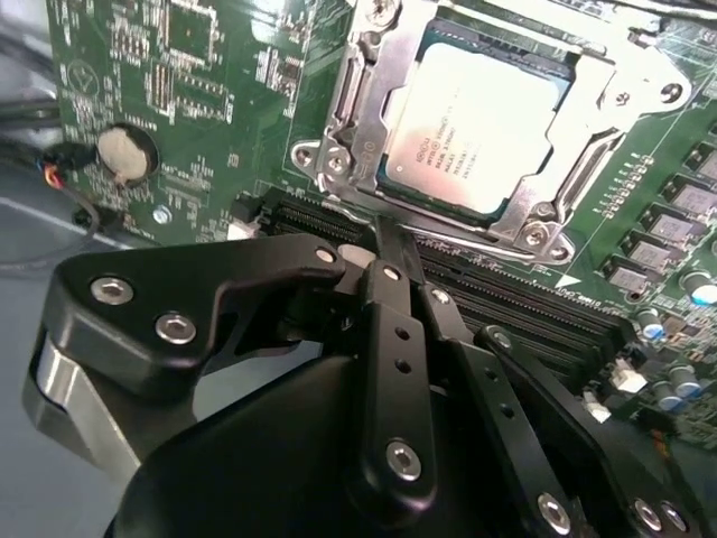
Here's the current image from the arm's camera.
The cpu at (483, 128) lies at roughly 5 inches from the camera.
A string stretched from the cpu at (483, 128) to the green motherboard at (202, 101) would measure 4 inches.
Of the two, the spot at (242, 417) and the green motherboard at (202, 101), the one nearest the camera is the spot at (242, 417).
